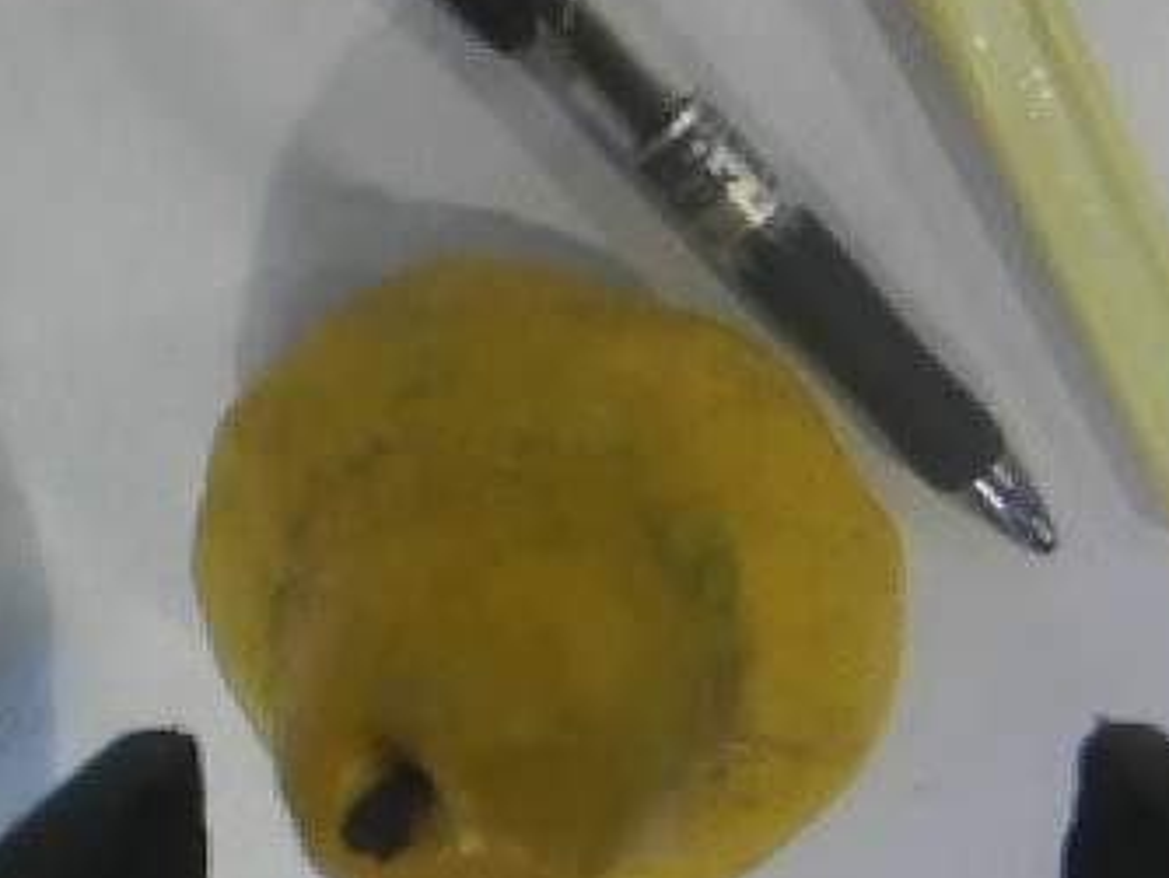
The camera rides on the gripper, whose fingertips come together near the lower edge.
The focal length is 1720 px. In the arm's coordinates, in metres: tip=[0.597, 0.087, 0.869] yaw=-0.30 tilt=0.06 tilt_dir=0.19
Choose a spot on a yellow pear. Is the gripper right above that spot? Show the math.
Yellow pear: at (540, 599)
Spot straight below the gripper: (629, 743)
Error right in the picture ≈ -0.007 m
Error up in the picture ≈ 0.008 m
Picture right, in the arm's axes = (cos(yaw), sin(yaw)) = (cos(-0.30), sin(-0.30)) = (0.955, -0.296)
Picture up, in the arm's axes = (-sin(yaw), cos(yaw)) = (0.296, 0.955)
Move = error right * picture right + error up * picture up = -0.007 * (0.955, -0.296) + 0.008 * (0.296, 0.955) = (-0.004, 0.010) m
Goal = tip + move = (0.597, 0.087) + (-0.004, 0.010) = (0.593, 0.097) m
Distance to move = sqrt((-0.004)^2 + 0.010^2) = 0.011 m
Lined up (within 0.02 m)? 0.011 < 0.02, so yes
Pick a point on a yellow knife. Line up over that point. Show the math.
Yellow knife: at (1027, 106)
Spot straight below the gripper: (629, 743)
Error right in the picture ≈ 0.048 m
Error up in the picture ≈ 0.037 m
Picture right, in the arm's axes = (cos(yaw), sin(yaw)) = (cos(-0.30), sin(-0.30)) = (0.955, -0.296)
Picture up, in the arm's axes = (-sin(yaw), cos(yaw)) = (0.296, 0.955)
Move = error right * picture right + error up * picture up = 0.048 * (0.955, -0.296) + 0.037 * (0.296, 0.955) = (0.057, 0.021) m
Goal = tip + move = (0.597, 0.087) + (0.057, 0.021) = (0.654, 0.108) m
Distance to move = sqrt(0.057^2 + 0.021^2) = 0.061 m
Lined up already (within 0.02 m)? 0.061 >= 0.02, so no
